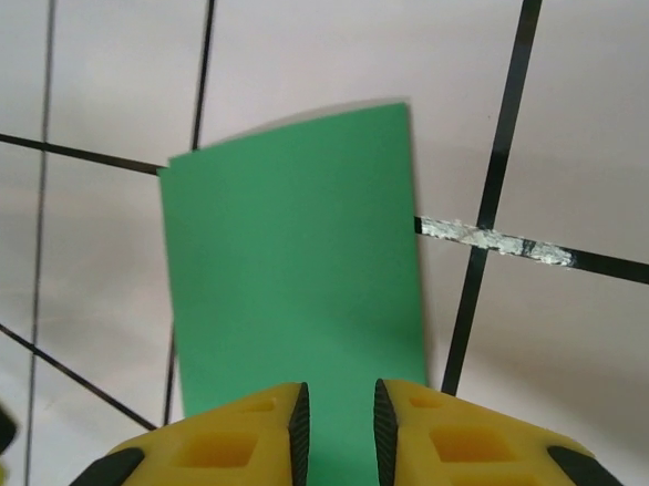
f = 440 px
[request] camera to point (496, 241) distance pls
Give it in mm. A rough figure will do.
[reply] Roughly 101 millimetres.
[request] What is the depth separation between point (491, 95) and point (193, 259), the farther of the two? Give it in mm. A rough figure will do.
[reply] Roughly 55 millimetres.
[request] Tell me if point (241, 326) is farther away than point (590, 131).
[reply] Yes.
[request] distance camera point (527, 151)
Give it in mm. A rough figure will do.
[reply] Roughly 96 millimetres.
[request] I want to know how far point (527, 151) is from point (241, 326). Give it in mm. A rough figure will do.
[reply] Roughly 99 millimetres.
